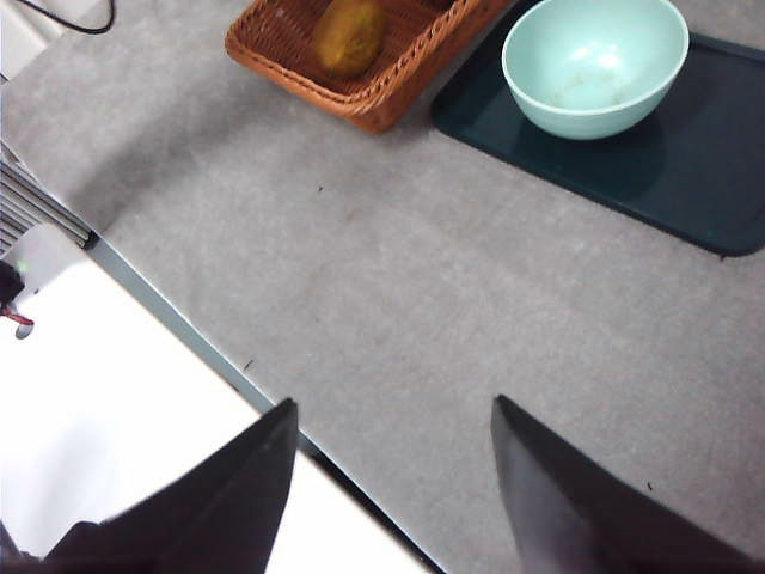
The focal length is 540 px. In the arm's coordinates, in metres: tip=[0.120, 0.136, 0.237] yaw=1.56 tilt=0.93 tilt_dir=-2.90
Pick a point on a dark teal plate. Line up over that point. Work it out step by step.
Dark teal plate: at (684, 172)
Going straight down, the gripper lands at: (511, 521)
Error right in the picture ~ 0.138 m
Error up in the picture ~ 0.216 m
Picture right, in the arm's axes = (cos(yaw), sin(yaw)) = (cos(1.56), sin(1.56)) = (0.011, 1.000)
Picture up, in the arm's axes = (-sin(yaw), cos(yaw)) = (-1.000, 0.011)
Move = error right * picture right + error up * picture up = 0.138 * (0.011, 1.000) + 0.216 * (-1.000, 0.011) = (-0.214, 0.140) m
New position = tip + move = (0.120, 0.136) + (-0.214, 0.140) = (-0.094, 0.276) m
Distance to move = sqrt((-0.214)**2 + 0.140**2) = 0.256 m
Lined up before the move (within 0.02 m)? 0.256 >= 0.02, so no
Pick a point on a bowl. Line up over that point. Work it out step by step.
Bowl: at (588, 65)
Going straight down, the gripper lands at: (511, 521)
Error right in the picture ~ 0.092 m
Error up in the picture ~ 0.326 m
Picture right, in the arm's axes = (cos(yaw), sin(yaw)) = (cos(1.56), sin(1.56)) = (0.011, 1.000)
Picture up, in the arm's axes = (-sin(yaw), cos(yaw)) = (-1.000, 0.011)
Move = error right * picture right + error up * picture up = 0.092 * (0.011, 1.000) + 0.326 * (-1.000, 0.011) = (-0.325, 0.096) m
New position = tip + move = (0.120, 0.136) + (-0.325, 0.096) = (-0.205, 0.232) m
Distance to move = sqrt((-0.325)**2 + 0.096**2) = 0.339 m
Lined up before the move (within 0.02 m)? 0.339 >= 0.02, so no
